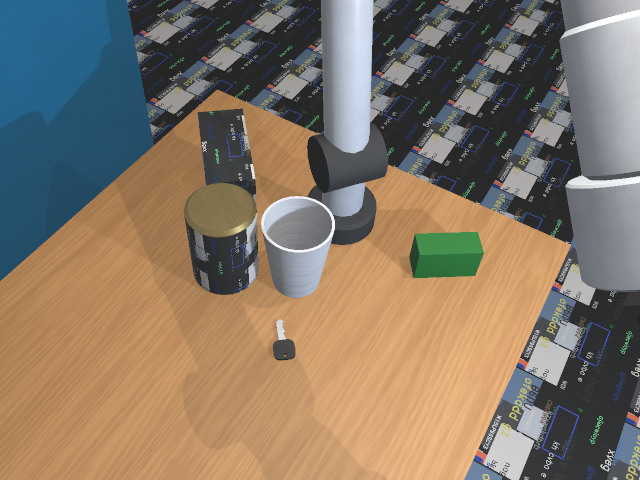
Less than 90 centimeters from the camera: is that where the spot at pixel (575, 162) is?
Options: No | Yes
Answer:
No
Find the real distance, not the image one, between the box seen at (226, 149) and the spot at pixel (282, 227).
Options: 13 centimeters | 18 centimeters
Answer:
13 centimeters
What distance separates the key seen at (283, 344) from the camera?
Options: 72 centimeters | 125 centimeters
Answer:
72 centimeters
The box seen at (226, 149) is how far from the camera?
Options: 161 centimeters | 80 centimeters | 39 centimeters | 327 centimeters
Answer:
80 centimeters
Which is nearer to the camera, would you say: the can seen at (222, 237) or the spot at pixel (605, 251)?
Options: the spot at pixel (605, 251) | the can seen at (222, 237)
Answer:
the spot at pixel (605, 251)
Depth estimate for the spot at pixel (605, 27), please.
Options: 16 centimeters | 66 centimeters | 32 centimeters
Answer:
32 centimeters
